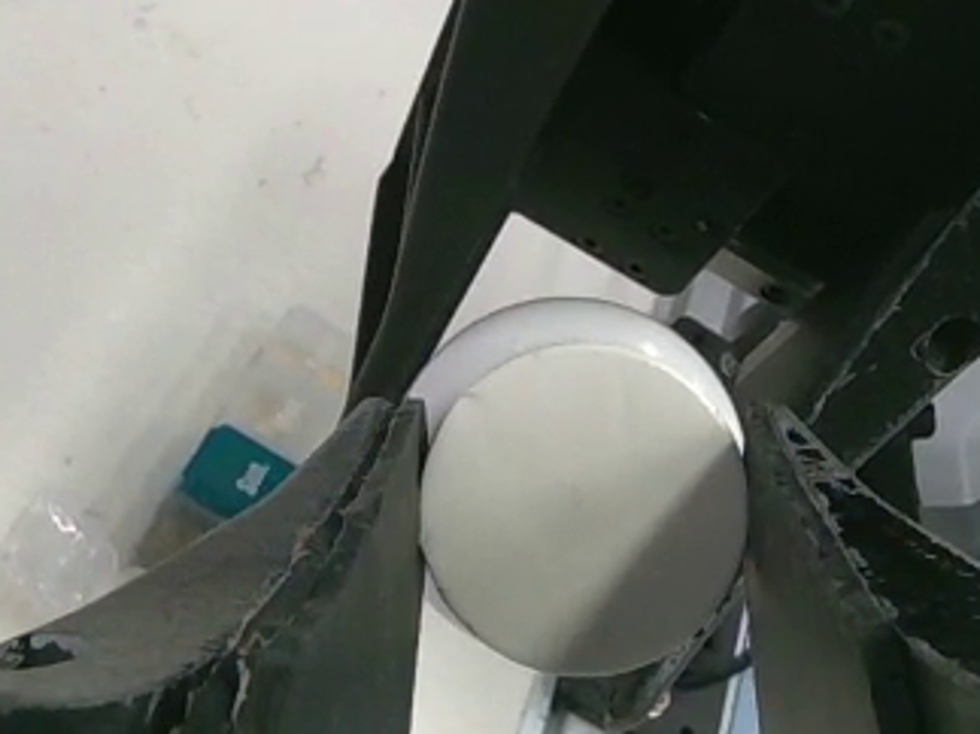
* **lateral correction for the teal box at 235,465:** Left
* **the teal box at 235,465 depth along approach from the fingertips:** 12.5cm
